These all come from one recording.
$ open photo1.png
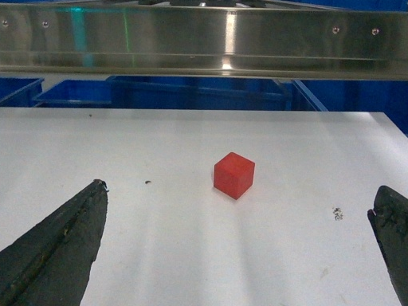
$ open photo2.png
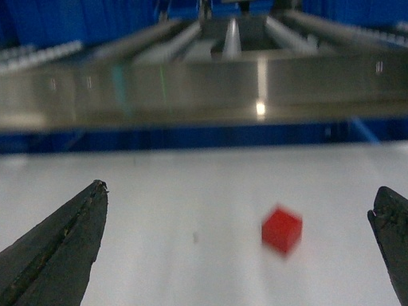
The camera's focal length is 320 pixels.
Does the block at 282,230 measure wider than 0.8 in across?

yes

